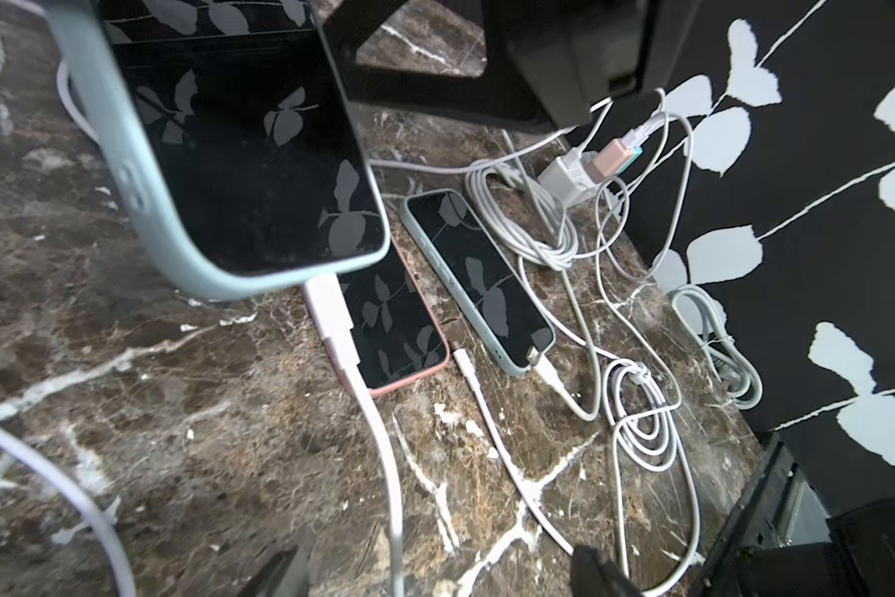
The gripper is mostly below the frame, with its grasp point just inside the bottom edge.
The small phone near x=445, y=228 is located 25.2 cm from the end effector's fingertips.
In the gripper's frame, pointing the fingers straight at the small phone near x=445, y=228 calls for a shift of 0.6 cm to the right and 2.3 cm up.
